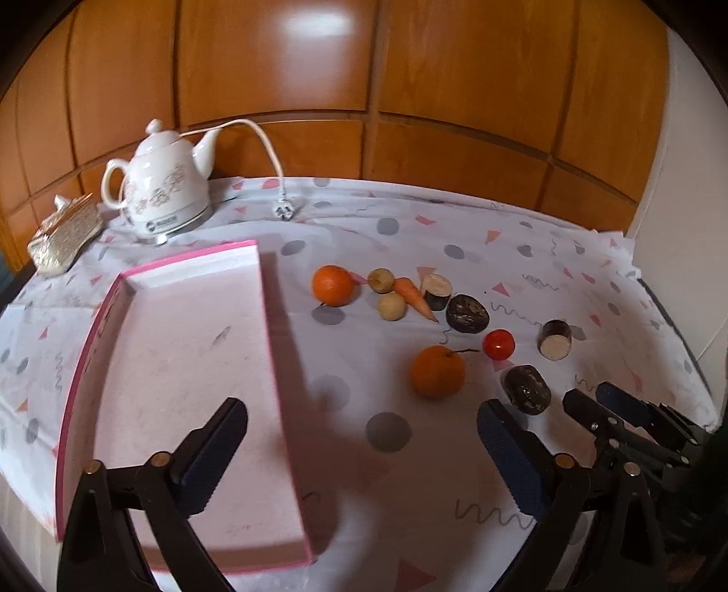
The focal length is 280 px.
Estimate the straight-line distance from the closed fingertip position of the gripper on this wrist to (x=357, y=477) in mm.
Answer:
67

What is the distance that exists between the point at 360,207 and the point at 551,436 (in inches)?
15.85

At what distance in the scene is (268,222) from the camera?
1.102ft

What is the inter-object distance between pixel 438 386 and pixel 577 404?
0.337 ft

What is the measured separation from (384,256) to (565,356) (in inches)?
9.43

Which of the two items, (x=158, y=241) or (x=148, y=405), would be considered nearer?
(x=148, y=405)

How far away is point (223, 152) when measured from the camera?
415mm

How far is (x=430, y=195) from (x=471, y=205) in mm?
87

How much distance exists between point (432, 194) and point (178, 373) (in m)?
0.483

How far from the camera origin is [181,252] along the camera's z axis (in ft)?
0.978

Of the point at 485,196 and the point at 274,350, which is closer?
the point at 274,350

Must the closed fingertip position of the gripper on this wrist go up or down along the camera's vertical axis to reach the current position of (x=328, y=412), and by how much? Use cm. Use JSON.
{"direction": "down", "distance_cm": 3.0}

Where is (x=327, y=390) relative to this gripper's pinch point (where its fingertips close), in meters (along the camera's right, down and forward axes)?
(-0.024, 0.018, 0.066)

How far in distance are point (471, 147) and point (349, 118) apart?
23.0cm

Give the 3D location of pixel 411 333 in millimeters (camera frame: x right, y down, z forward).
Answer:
(45, 14, 248)

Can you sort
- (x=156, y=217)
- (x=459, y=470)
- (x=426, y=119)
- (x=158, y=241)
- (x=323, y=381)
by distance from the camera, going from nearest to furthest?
(x=459, y=470) < (x=323, y=381) < (x=156, y=217) < (x=158, y=241) < (x=426, y=119)

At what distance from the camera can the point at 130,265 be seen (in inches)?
11.19

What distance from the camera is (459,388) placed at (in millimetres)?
193

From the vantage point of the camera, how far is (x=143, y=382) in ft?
0.577

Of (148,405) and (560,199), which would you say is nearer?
(148,405)

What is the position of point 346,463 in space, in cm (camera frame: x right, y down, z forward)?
(-1.0, 9.1, 15.8)

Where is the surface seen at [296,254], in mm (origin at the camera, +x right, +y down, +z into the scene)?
(-74, -71, 310)

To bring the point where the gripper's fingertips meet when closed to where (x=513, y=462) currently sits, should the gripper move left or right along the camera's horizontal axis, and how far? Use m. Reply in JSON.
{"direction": "right", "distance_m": 0.049}

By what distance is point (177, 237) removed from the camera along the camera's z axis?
1.106 feet

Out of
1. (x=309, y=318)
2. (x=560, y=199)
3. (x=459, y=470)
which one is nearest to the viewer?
(x=459, y=470)

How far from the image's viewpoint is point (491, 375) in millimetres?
219

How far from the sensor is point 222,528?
114 mm
